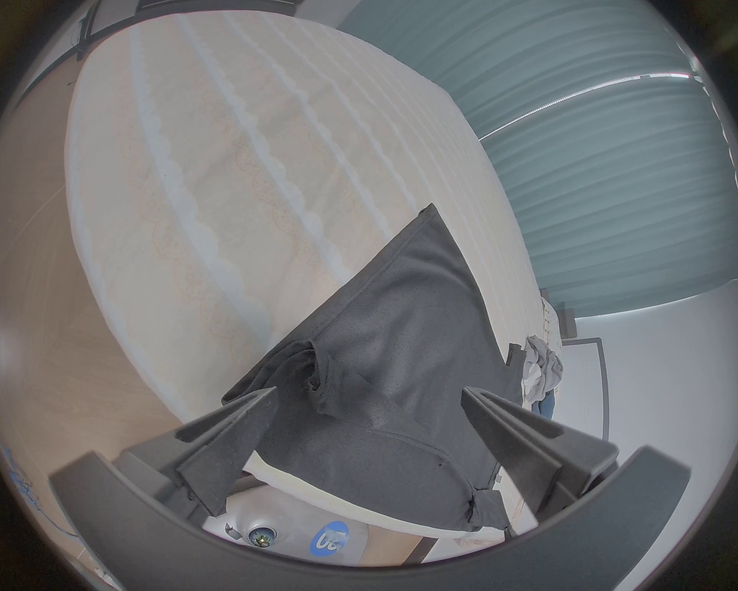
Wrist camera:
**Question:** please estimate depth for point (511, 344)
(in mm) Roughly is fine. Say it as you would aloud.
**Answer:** four hundred thirty-eight millimetres

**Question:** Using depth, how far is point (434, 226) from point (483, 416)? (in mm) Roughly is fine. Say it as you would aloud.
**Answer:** two hundred thirty-seven millimetres

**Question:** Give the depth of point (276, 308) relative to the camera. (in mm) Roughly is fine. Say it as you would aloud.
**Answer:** one hundred twenty-five millimetres

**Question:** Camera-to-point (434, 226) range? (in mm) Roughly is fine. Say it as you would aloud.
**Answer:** two hundred fifty-three millimetres

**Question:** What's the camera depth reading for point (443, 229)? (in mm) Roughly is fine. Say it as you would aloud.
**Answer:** two hundred sixty-four millimetres

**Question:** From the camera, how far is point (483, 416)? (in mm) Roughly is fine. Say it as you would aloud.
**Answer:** seventy millimetres

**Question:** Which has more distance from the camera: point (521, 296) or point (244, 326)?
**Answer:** point (521, 296)

